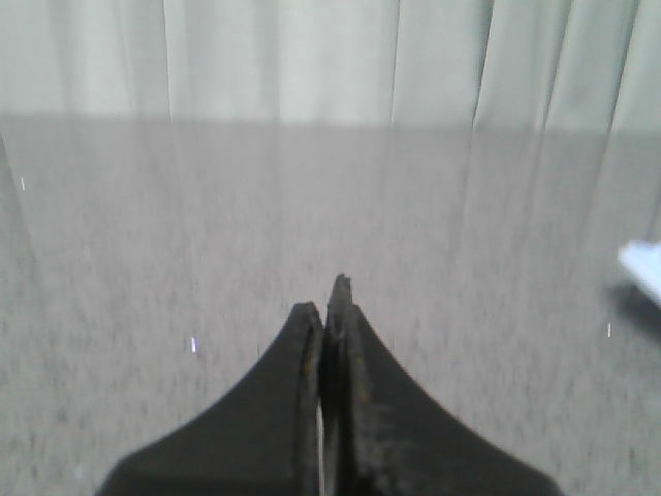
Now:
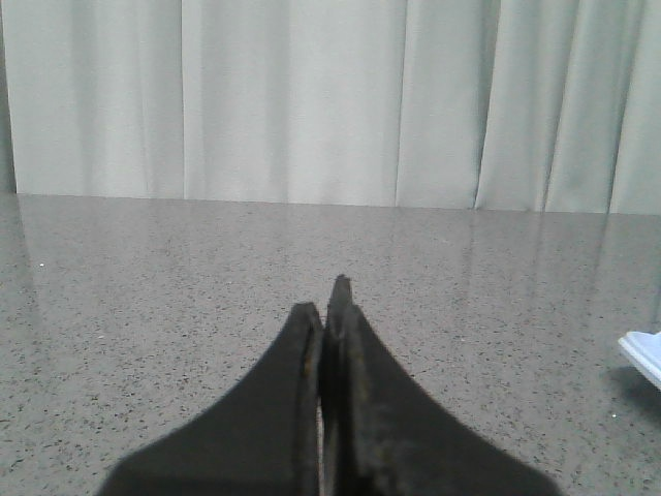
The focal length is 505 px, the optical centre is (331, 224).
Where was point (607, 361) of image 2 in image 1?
[603, 275]
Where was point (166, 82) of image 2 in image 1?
out of view
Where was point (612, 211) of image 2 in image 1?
[615, 127]
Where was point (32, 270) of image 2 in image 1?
[17, 194]
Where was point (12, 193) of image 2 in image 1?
out of view
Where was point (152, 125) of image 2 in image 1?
[132, 39]
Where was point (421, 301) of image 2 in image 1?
[417, 221]
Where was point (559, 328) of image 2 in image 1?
[555, 245]
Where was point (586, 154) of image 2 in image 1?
[591, 67]
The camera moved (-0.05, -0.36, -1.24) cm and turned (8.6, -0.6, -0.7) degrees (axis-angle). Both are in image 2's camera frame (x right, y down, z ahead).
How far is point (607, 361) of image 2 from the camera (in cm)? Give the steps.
Match in image 1: (603, 275)
Lens distortion: small
Without the rotation = (603, 275) rotated by (-8.6, 0.6, 0.7) degrees = (616, 357)
Parallax in x = 616 - 607 = 9 px, too small to triangulate
Depth by eye ≈ 34.0 cm
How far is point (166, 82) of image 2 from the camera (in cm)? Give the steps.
Match in image 1: out of view, so can't triangulate
Depth by eye ≈ 70.8 cm
